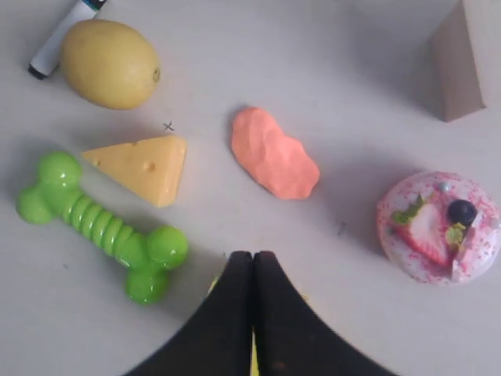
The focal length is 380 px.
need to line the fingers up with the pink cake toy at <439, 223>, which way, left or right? right
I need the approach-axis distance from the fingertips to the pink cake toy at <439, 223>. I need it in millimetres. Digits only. 92
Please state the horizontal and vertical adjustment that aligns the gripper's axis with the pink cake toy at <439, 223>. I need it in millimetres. right: 106 / down: 29
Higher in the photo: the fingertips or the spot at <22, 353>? the fingertips
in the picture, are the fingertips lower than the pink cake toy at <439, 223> yes
